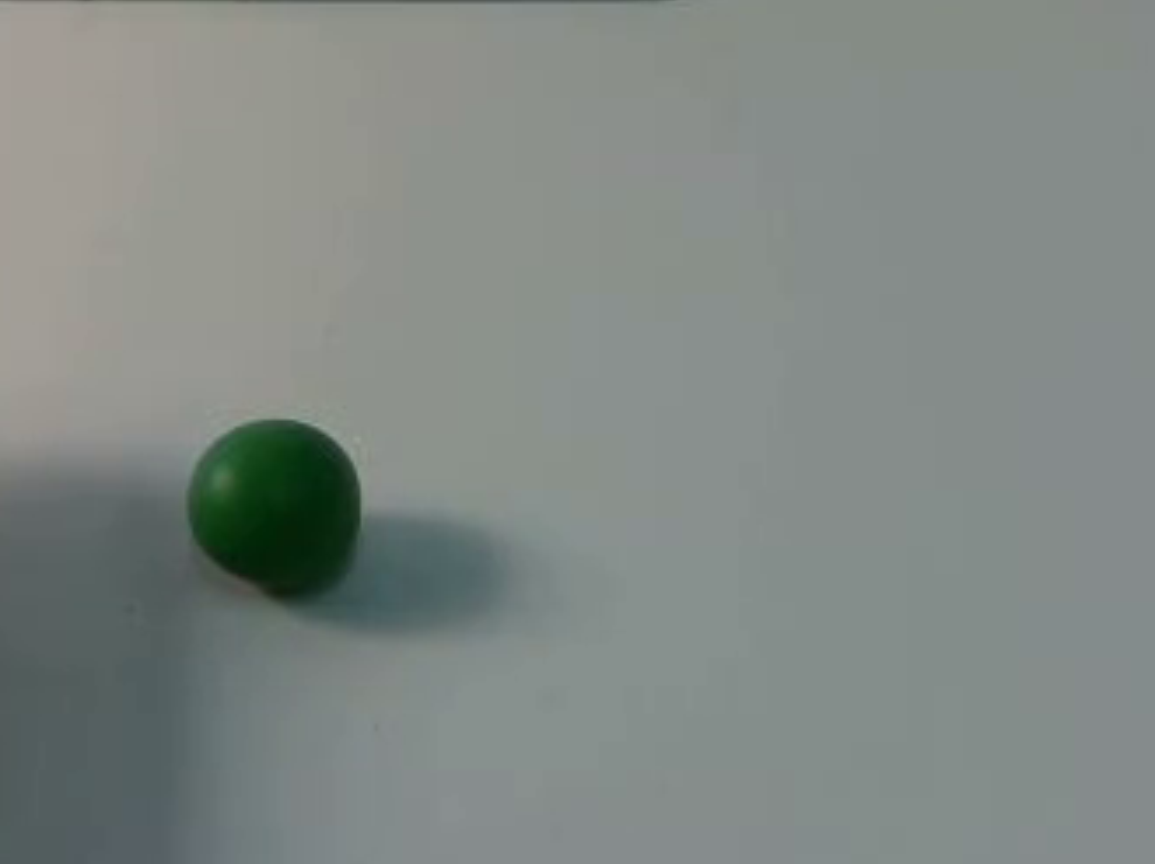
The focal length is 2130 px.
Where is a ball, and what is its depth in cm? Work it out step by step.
Location: (271, 501)
Edge pixels: (187, 510), (362, 510)
Size in pixels = 362 − 187 = 175 px
True size ≈ 4.4 cm
Depth = focal length × true size / size in pixels = 2130 × 4.4 / 175 = 53.6 cm
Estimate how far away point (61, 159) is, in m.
0.699
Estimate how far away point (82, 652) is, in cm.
54.9
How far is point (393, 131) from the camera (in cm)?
69.5
